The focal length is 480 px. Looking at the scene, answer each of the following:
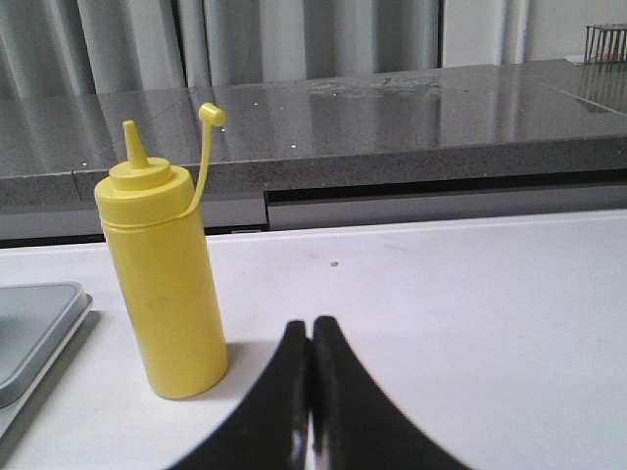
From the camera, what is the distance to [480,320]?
0.417 meters

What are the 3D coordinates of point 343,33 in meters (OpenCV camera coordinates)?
(0.077, -0.444, 1.132)

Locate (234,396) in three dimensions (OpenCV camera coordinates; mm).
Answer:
(-56, 128, 361)

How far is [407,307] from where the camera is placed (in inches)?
17.43

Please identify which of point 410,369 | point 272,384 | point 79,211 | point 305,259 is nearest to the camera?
point 272,384

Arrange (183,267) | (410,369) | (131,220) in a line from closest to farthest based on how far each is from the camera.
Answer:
(131,220)
(183,267)
(410,369)

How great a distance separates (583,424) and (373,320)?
0.567 ft

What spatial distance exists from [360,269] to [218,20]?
802 mm

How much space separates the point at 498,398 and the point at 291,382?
303 millimetres

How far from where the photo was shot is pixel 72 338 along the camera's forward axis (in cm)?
44.0

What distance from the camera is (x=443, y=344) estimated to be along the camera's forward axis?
0.394 metres

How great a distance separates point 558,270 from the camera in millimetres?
478

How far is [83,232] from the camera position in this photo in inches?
24.84

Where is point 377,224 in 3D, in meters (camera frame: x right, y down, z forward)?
(0.085, 0.001, 0.612)

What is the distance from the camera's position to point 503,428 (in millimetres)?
315

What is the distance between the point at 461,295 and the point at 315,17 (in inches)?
33.33

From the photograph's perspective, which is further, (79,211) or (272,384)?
(79,211)

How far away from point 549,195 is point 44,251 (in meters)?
0.630

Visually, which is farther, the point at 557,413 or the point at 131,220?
the point at 557,413

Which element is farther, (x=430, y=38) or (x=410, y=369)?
(x=430, y=38)

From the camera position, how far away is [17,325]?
400 millimetres

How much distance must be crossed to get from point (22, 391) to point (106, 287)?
0.185 m

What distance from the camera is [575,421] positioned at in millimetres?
315
